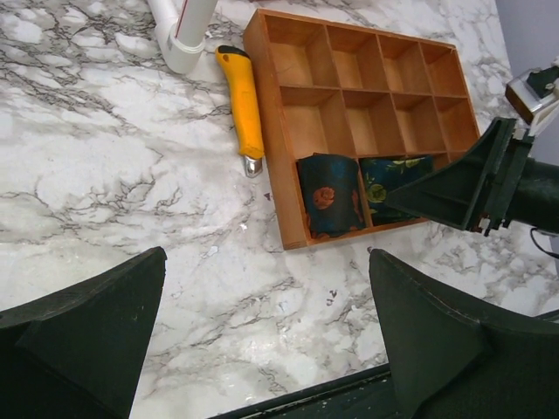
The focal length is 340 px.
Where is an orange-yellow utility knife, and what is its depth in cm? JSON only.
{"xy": [233, 60], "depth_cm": 36.6}
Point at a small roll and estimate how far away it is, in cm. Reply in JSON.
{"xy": [328, 176], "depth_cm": 32.0}
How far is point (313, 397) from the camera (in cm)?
36.4
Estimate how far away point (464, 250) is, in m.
0.523
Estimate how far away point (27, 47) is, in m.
0.298
